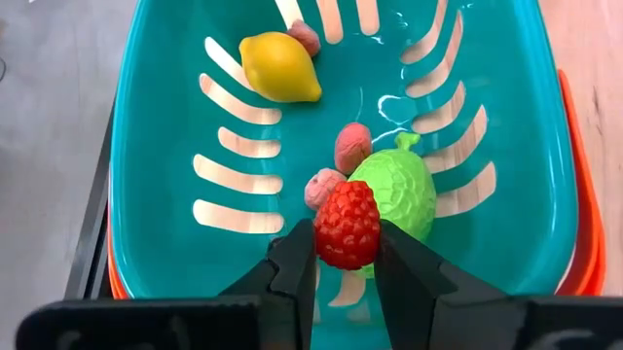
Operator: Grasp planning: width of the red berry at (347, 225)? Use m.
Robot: 0.020 metres
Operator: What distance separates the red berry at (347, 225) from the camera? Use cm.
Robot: 9.3 centimetres
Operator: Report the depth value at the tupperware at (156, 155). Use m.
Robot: 0.140 metres
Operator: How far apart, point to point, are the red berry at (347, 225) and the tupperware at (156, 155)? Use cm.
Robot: 9.6 centimetres
